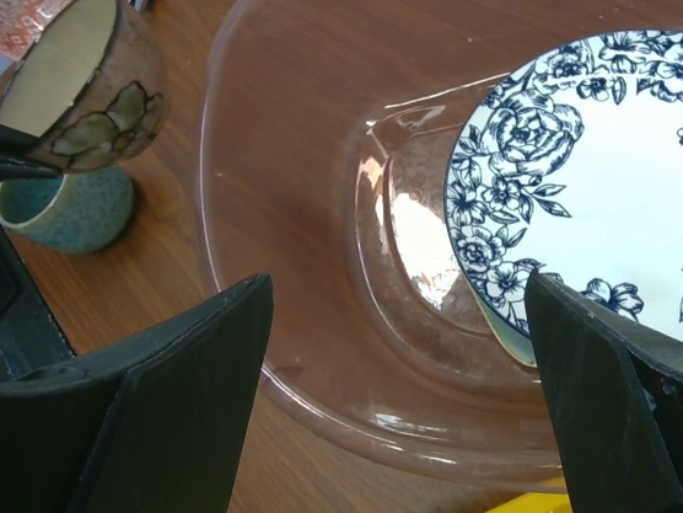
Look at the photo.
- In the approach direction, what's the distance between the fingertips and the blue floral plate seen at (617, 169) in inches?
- 5.4 inches
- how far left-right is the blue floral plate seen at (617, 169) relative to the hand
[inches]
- 5.3 inches to the right
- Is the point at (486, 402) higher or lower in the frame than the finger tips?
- lower
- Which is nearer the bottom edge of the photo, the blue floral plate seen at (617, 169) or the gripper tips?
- the gripper tips
